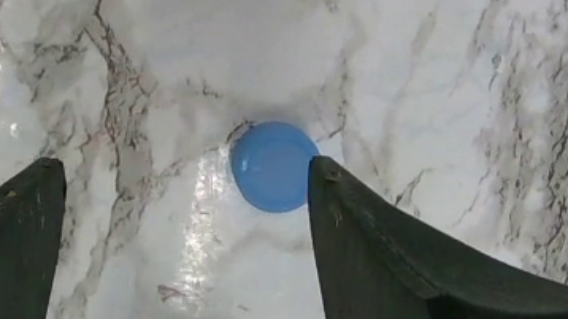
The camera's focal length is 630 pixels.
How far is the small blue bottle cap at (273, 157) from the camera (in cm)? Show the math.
True size ≈ 3.2 cm
Endpoints: (261, 208), (282, 122)
Size in pixels = √((282 − 261)² + (208 − 122)²) = 89 px
Distance from the camera = focal length × true size / size in pixels = 630 × 3.2 / 89 = 22.7 cm
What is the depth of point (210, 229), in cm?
23.9
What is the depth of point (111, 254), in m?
0.238
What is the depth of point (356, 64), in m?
0.233
